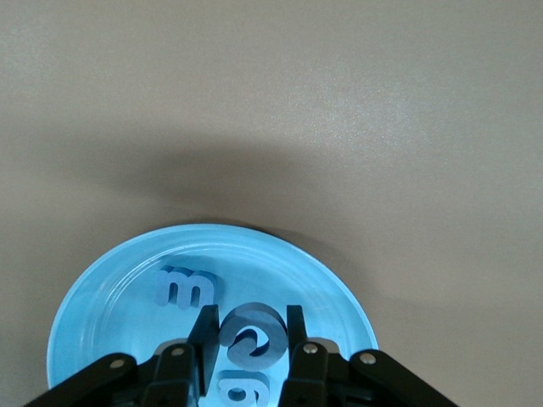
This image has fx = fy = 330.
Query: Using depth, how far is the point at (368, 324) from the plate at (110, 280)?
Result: Just about 0.150 meters.
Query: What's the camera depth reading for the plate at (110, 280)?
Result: It's 0.193 meters away.
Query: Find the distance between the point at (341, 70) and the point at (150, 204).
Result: 0.135 meters
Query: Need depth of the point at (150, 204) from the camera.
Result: Around 0.197 meters.
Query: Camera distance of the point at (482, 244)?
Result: The camera is 0.195 meters from the point at (482, 244).
